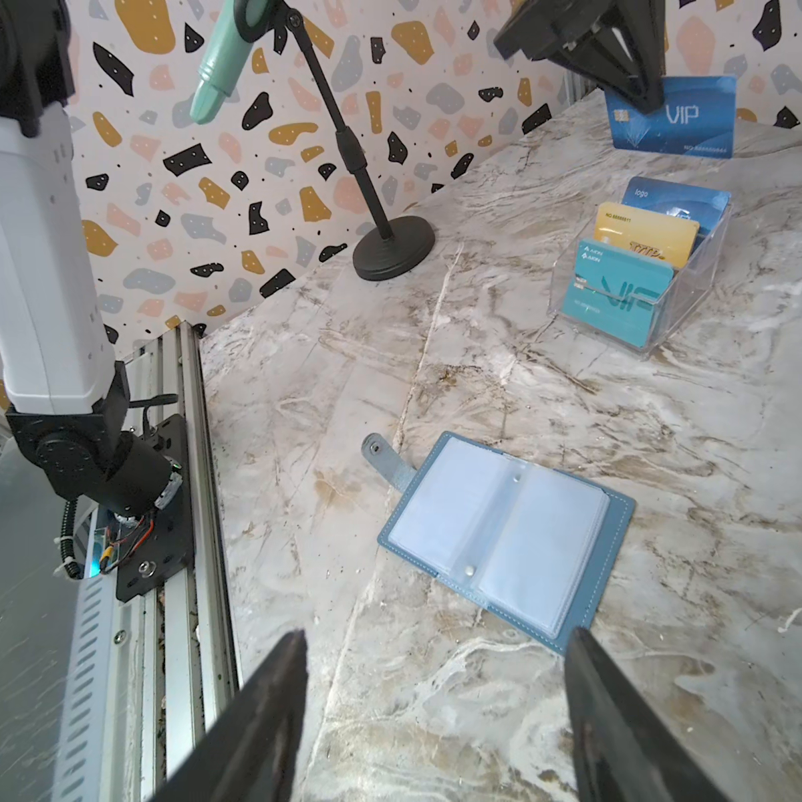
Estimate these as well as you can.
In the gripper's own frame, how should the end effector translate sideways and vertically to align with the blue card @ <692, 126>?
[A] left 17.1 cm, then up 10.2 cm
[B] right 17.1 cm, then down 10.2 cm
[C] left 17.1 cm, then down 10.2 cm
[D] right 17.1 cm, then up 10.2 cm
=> [D] right 17.1 cm, then up 10.2 cm
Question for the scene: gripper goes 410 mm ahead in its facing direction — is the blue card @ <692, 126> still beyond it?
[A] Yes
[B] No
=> [B] No
